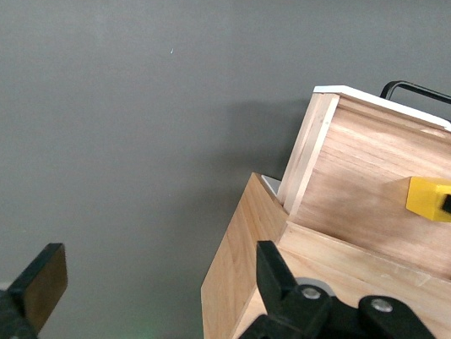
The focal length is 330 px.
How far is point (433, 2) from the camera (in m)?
0.524
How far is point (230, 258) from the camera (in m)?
0.538
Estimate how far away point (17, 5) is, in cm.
53.4
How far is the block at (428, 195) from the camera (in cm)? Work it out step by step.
True size ≈ 5.4 cm
Opposite edges: (427, 219), (430, 177)
Apparent size = √((430 − 427)² + (219 − 177)²) = 42 px
Distance from the camera = focal length × true size / apparent size = 330 × 5.4 / 42 = 42.4 cm
